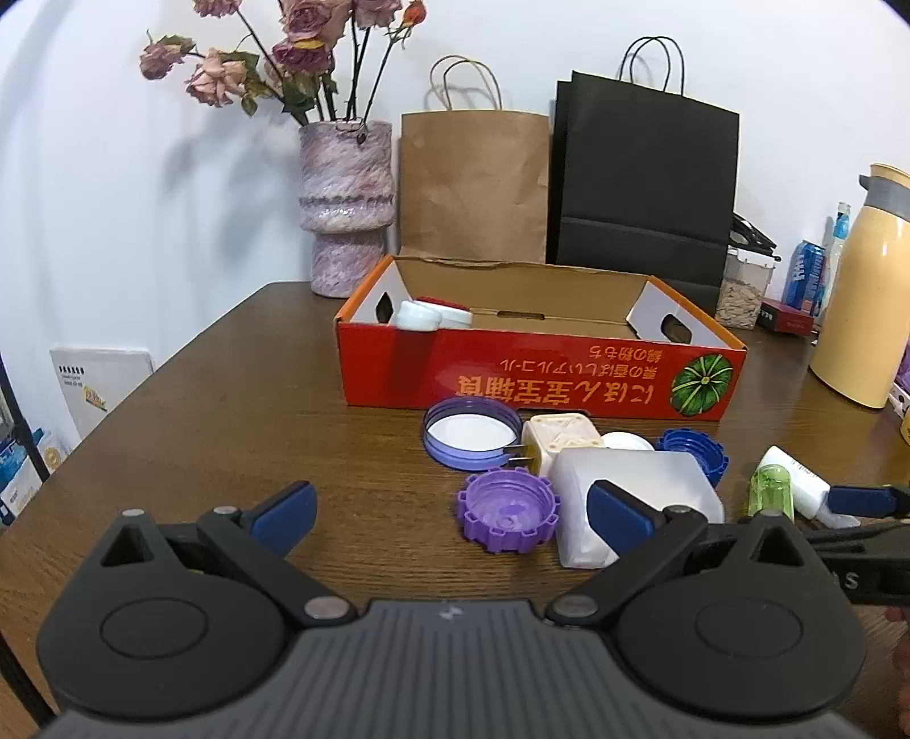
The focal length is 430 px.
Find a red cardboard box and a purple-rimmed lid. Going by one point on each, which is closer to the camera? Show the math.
Red cardboard box: pixel (614, 345), depth ≈ 28.9 cm
Purple-rimmed lid: pixel (507, 509), depth ≈ 21.4 cm
Comparison: 21.4 < 28.9
Closer to the camera: purple-rimmed lid
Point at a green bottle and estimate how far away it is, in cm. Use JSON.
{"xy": [769, 486], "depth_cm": 21.1}
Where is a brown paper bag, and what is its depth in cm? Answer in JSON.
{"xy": [475, 170], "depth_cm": 52.0}
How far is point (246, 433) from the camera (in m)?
0.288
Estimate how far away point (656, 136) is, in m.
0.439
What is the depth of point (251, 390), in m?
0.341
